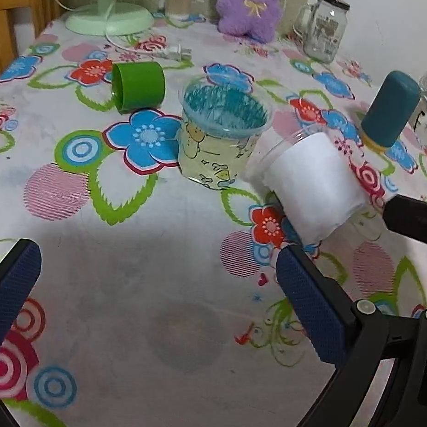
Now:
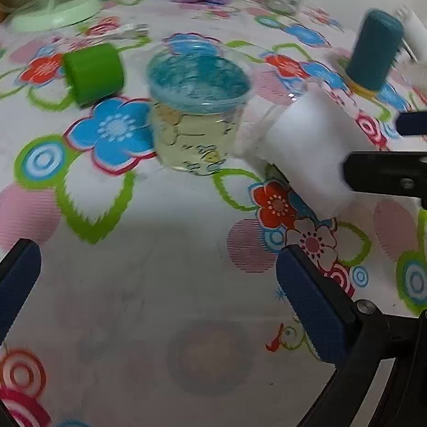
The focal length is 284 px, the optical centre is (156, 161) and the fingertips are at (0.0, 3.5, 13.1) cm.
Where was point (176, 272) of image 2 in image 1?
[174, 261]
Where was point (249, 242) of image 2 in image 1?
[240, 250]
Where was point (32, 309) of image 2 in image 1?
[49, 266]
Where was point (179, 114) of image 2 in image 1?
[203, 133]
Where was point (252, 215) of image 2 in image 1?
[247, 229]
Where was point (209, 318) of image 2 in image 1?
[193, 304]
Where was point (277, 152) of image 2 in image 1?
[278, 182]
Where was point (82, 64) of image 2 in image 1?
[129, 75]
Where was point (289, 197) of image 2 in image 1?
[282, 222]
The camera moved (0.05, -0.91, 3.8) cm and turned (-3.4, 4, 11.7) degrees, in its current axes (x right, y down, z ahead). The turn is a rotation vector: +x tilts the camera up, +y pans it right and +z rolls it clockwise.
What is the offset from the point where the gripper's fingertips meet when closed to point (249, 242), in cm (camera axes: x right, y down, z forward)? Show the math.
Match in image 1: (240, 250)
Lens distortion: small
With the camera's turn undone = (240, 250) rotated by (3.4, -4, -11.7) degrees = (232, 214)
Parallax in y = 214 − 242 = -28 px
Pixels from centre = 214 − 161 = 53 px
Depth = (focal length × move down − pixels from centre × move ahead) / parallax = (284 × (-0.91) − 53 × 3.8) / (-28) = (-258.44 − 201.4) / (-28) = -459.84 / (-28) = 16.4 cm
Right of the camera ≈ 5.8 cm
Down from the camera ≈ 5.0 cm
From the fingertips = (right, down, depth) − fingertips = (5.8, 5.0, 16.4) − (0.0, 3.5, 13.1) = (5.8, 1.5, 3.3) cm
Would the fingertips close on that exact spot? no
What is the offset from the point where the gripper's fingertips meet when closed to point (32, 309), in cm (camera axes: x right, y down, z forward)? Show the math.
Match in image 1: (49, 266)
Lens distortion: too large to triangulate
Estimated depth ≈ 13.9 cm
Right of the camera ≈ -7.3 cm
Down from the camera ≈ 8.7 cm
From the fingertips = (right, down, depth) − fingertips = (-7.3, 8.7, 13.9) − (0.0, 3.5, 13.1) = (-7.3, 5.2, 0.8) cm
Would the fingertips close on that exact spot? no
